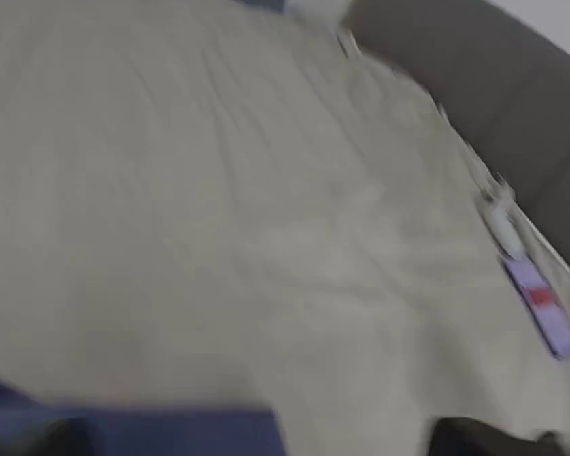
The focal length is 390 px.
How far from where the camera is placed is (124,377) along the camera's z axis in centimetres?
21.6

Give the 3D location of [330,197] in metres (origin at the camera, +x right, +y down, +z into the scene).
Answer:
(0.051, -0.034, 0.435)

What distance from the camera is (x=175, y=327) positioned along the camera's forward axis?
25.5cm

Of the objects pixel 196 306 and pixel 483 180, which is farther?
pixel 483 180

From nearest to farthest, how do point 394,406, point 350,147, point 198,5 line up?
point 394,406 < point 350,147 < point 198,5

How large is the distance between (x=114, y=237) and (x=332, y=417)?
21.5 cm

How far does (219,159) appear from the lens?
0.394 meters

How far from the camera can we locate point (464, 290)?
0.436 meters

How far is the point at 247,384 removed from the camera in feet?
0.825

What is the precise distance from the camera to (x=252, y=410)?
236 millimetres

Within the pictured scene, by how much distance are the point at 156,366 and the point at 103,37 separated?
1.551ft

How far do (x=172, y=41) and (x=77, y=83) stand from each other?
21.7 cm

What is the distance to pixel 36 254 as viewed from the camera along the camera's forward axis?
0.238m

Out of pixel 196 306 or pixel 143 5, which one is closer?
pixel 196 306

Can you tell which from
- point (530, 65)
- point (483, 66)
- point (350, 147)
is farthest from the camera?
point (483, 66)

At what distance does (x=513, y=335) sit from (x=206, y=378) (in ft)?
1.274

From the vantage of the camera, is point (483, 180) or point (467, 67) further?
point (467, 67)

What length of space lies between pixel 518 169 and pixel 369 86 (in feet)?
1.105

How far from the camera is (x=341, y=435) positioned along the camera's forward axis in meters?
0.253

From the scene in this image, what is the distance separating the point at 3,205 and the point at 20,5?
44.9 centimetres

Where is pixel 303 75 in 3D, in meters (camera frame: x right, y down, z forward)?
(0.034, -0.271, 0.652)

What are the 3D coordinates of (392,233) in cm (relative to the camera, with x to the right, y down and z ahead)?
(12.6, 0.5, 44.2)

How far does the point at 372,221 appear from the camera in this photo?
0.439 m
